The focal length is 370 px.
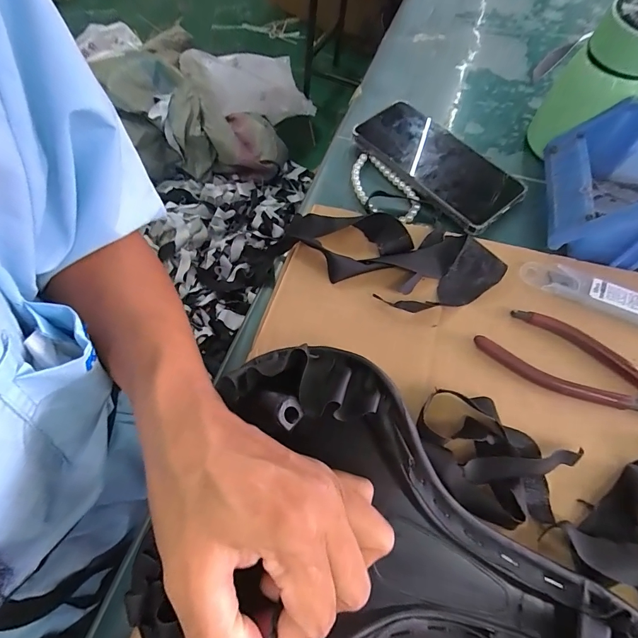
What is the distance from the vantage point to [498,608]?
0.179m

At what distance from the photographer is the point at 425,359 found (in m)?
0.274

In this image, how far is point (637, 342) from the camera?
270 millimetres

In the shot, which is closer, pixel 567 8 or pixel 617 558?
pixel 617 558

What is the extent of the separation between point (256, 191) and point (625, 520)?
1.233 metres

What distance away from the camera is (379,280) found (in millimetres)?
299

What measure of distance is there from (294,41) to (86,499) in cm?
238.8

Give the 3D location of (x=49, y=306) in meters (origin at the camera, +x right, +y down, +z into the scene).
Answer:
(-0.144, -0.007, 0.197)

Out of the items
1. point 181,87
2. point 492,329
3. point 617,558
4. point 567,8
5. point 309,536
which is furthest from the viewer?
point 181,87

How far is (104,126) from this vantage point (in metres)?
0.186

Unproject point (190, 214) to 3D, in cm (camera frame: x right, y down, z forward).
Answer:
(-40.5, -32.8, 116.3)

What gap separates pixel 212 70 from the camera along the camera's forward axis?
52.54 inches

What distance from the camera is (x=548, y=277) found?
0.965 feet

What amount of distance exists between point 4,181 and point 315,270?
0.197 m

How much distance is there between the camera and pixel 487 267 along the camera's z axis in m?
0.293

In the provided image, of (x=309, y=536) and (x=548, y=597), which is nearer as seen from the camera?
(x=309, y=536)

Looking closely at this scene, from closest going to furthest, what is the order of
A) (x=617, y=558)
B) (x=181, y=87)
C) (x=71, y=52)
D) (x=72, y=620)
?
(x=71, y=52)
(x=617, y=558)
(x=72, y=620)
(x=181, y=87)

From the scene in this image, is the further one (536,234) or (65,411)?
(536,234)

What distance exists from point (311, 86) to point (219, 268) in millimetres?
1042

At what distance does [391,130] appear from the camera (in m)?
0.379

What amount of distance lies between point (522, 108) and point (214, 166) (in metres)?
1.098

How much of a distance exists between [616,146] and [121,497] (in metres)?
0.548

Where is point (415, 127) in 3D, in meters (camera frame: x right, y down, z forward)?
(0.098, -0.195, 0.375)
